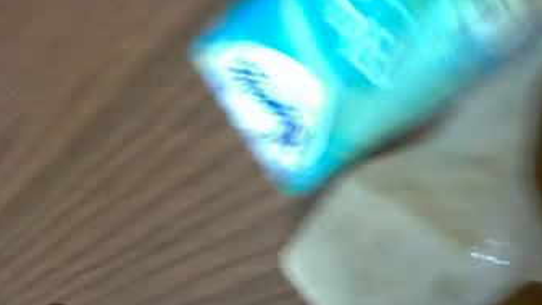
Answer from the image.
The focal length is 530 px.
Could you work out the distance between the point at column 286, row 213 and the tan flat packet at column 413, row 257?
(A) 10.1 cm
(B) 21.7 cm
(C) 4.7 cm
=> (C)
When you look at this photo, can you tell me which of the two, the tan flat packet at column 413, row 257 or the point at column 160, row 254, is positioned farther away from the camera that took it?
(A) the tan flat packet at column 413, row 257
(B) the point at column 160, row 254
=> (B)
Checking: how far is the blue-teal glossy packet at column 383, row 8 from my camera right now?
(A) 7.8 cm
(B) 25.3 cm
(C) 11.6 cm
(D) 17.1 cm
=> (C)
